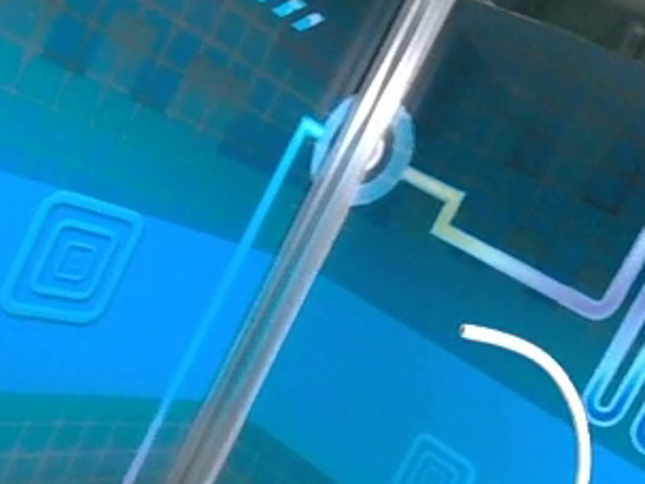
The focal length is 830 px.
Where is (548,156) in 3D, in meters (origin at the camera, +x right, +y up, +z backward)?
(0.225, 0.085, -0.822)

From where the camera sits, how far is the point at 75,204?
70.1cm

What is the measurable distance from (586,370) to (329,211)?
1.069 ft

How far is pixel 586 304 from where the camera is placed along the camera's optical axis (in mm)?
778

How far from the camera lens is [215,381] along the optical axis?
953mm

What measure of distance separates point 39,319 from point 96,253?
0.246ft

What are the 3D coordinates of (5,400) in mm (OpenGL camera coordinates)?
(-280, -140, -733)

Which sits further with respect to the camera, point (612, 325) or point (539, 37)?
point (539, 37)

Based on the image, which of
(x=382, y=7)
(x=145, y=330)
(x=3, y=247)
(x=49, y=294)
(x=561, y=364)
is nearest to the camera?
(x=3, y=247)

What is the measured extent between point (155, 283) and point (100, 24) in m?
0.264

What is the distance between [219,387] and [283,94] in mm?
343

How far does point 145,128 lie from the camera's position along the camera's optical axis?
72.2 cm

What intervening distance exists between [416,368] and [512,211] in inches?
7.46

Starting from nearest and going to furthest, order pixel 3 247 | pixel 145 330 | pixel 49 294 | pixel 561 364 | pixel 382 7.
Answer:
pixel 3 247
pixel 49 294
pixel 561 364
pixel 145 330
pixel 382 7

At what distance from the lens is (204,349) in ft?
2.997

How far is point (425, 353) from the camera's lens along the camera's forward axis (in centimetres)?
85.6

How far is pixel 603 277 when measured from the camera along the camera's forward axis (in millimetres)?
774

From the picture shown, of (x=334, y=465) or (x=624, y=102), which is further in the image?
(x=334, y=465)

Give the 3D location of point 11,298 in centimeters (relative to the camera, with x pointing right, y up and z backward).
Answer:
(-25.7, -4.7, -69.4)

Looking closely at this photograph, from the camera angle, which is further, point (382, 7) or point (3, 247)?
point (382, 7)

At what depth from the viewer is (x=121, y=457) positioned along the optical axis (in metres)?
0.888

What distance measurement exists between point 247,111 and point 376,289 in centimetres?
23.7

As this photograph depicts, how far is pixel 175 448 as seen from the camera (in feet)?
3.127
